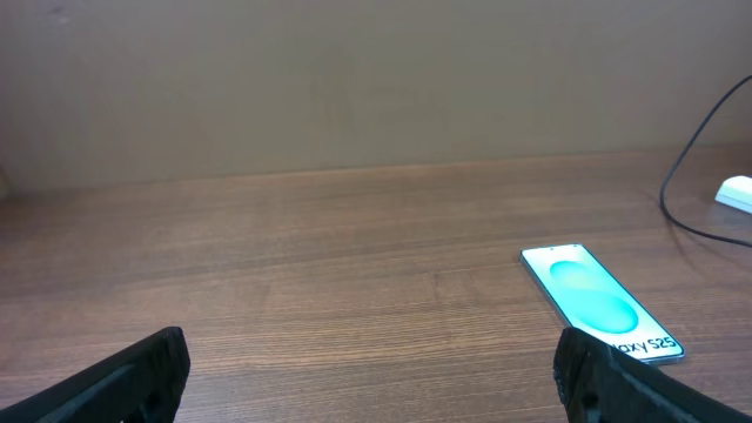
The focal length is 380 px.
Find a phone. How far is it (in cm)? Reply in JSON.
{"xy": [596, 306], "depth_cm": 32.2}
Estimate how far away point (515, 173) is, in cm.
57.9
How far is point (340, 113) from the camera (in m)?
0.577
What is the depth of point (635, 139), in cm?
63.5
